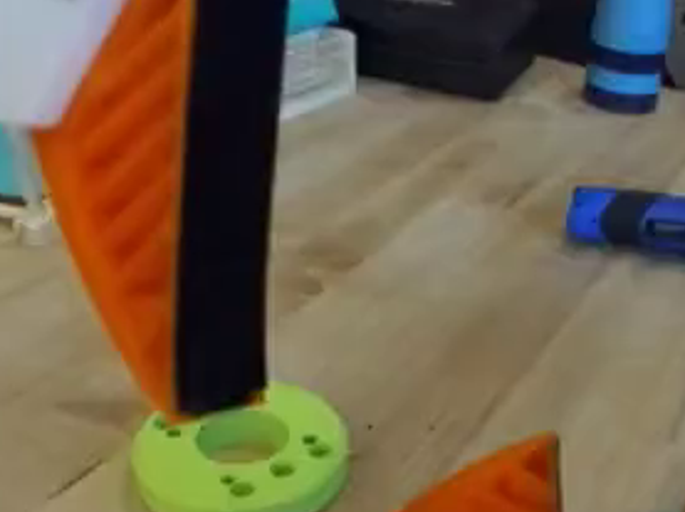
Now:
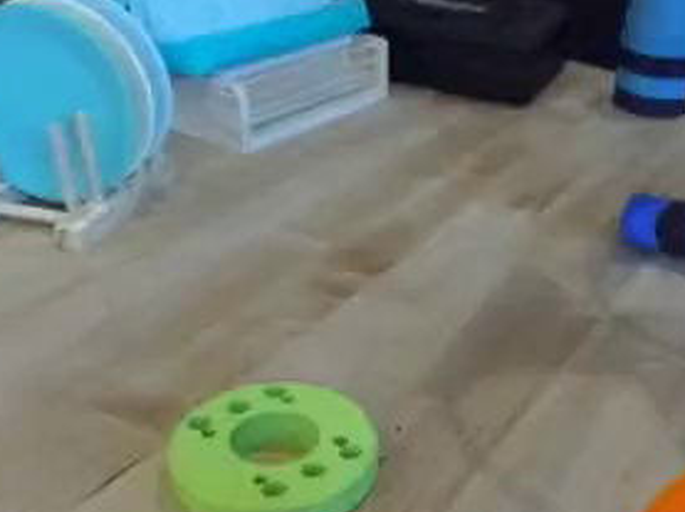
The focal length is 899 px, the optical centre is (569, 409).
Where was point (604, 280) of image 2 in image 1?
[576, 274]
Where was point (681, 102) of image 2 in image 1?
[651, 98]
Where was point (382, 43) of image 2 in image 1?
[349, 37]
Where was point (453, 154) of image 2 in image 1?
[423, 149]
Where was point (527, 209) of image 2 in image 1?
[498, 203]
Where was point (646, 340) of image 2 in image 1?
[618, 335]
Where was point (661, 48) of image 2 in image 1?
[631, 44]
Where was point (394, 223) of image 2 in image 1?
[363, 219]
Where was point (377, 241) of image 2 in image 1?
[345, 236]
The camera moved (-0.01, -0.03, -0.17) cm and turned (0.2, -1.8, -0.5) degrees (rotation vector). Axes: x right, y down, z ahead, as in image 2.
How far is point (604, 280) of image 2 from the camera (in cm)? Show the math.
In image 1: (576, 274)
Lens distortion: small
Without the rotation = (576, 274) rotated by (-0.2, 1.8, 0.5) degrees = (605, 277)
Parallax in y = 277 − 280 = -3 px, too small to triangulate
Estimated depth ≈ 59.1 cm
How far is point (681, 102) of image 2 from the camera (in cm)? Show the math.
In image 1: (651, 98)
Lens distortion: small
Without the rotation = (651, 98) rotated by (-0.2, 1.8, 0.5) degrees = (682, 101)
Parallax in x = 682 − 681 = 1 px, too small to triangulate
Estimated depth ≈ 86.6 cm
